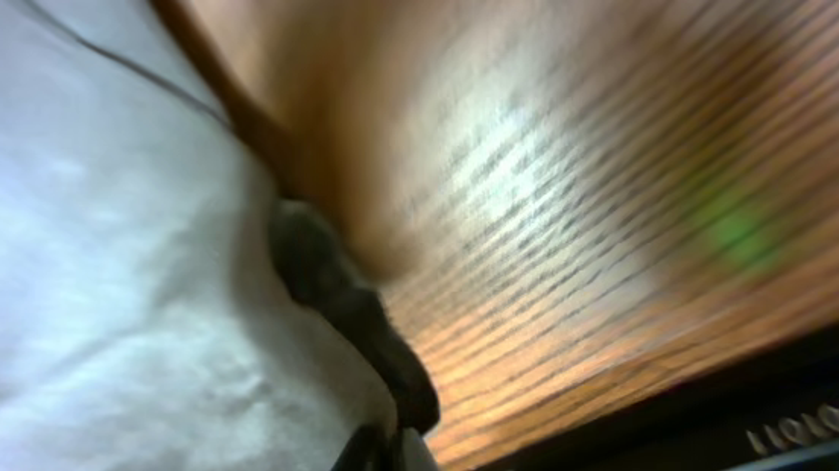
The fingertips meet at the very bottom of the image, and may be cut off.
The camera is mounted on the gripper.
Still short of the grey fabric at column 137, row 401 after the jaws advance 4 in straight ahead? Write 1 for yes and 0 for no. 0
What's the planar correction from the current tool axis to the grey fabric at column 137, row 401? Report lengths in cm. left by 7.8 cm and down by 3.1 cm
